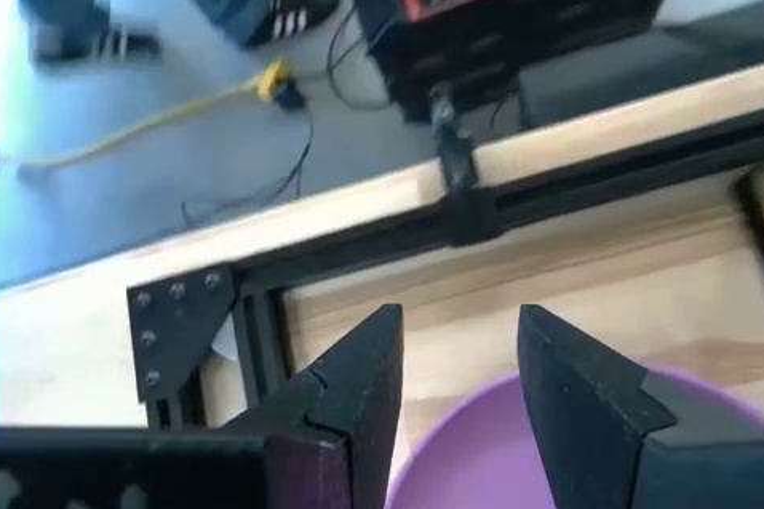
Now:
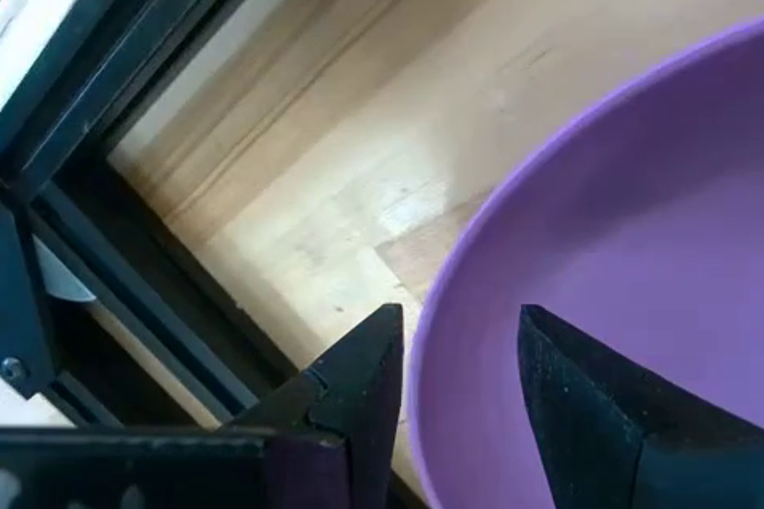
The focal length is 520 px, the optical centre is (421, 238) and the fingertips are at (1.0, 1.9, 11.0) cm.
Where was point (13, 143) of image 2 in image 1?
[255, 266]
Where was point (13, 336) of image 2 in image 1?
[169, 360]
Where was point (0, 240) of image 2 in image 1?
[214, 306]
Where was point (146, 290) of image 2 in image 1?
[272, 370]
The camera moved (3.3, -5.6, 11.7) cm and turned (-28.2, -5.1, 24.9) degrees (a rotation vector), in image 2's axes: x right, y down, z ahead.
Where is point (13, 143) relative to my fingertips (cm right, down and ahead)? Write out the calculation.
Match in image 1: (255, 266)
Lens distortion: small
Without the rotation = (255, 266) rotated by (28.2, 5.1, -24.9) degrees = (266, 70)
Disparity in x = 266 - 13 = 253 px
Pixels from centre = 266 - 421 = -155 px
Depth = (focal length * move right - pixels from centre * move ahead) / disparity = (520 * 3.3 - (-155) * 11.7) / 253 = (1716 - (-1813.5)) / 253 = 3529.5 / 253 = 14.0 cm
Right of the camera = (x - centre x) * depth / focal length = (13 - 421) * 14.0 / 520 = -11.0 cm
Down from the camera = (y - centre y) * depth / focal length = (143 - 238) * 14.0 / 520 = -2.6 cm
From the fingertips = (right, down, depth) - fingertips = (-11.0, -2.6, 14.0) - (1.0, 1.9, 11.0) = (-12.0, -4.5, 3.0) cm
Would closing now pinch that exact spot? no
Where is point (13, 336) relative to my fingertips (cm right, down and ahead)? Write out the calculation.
Match in image 1: (169, 360)
Lens distortion: small
Without the rotation = (169, 360) rotated by (28.2, 5.1, -24.9) degrees = (247, 187)
Disparity in x = 247 - 13 = 234 px
Pixels from centre = 247 - 421 = -174 px
Depth = (focal length * move right - pixels from centre * move ahead) / disparity = (520 * 3.3 - (-174) * 11.7) / 234 = (1716 - (-2035.8)) / 234 = 3751.8 / 234 = 16.0 cm
Right of the camera ≈ -12.7 cm
Down from the camera ≈ 3.1 cm
From the fingertips = (right, down, depth) - fingertips = (-12.7, 3.1, 16.0) - (1.0, 1.9, 11.0) = (-13.7, 1.2, 5.0) cm
Would closing now pinch that exact spot? no
